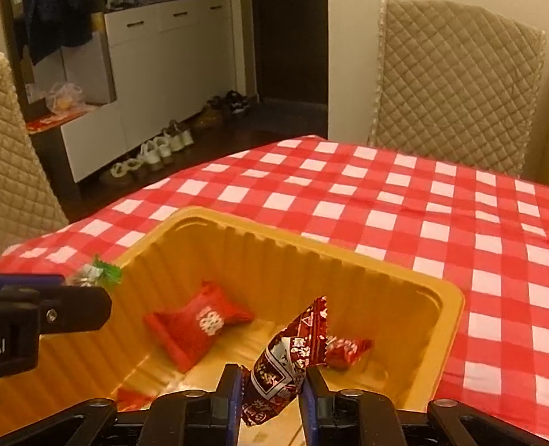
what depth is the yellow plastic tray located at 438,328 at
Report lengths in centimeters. It's roughly 21.6 centimeters from the lens.
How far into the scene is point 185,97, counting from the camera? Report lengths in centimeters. It's about 265.2 centimeters away.
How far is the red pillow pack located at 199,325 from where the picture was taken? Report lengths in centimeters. Roughly 27.9 centimeters.
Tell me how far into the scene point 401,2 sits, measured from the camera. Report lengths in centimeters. About 94.3 centimeters from the camera.
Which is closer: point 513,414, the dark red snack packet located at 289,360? It's the dark red snack packet located at 289,360.
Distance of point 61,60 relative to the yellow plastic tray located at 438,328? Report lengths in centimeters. That's roughly 236.4 centimeters.
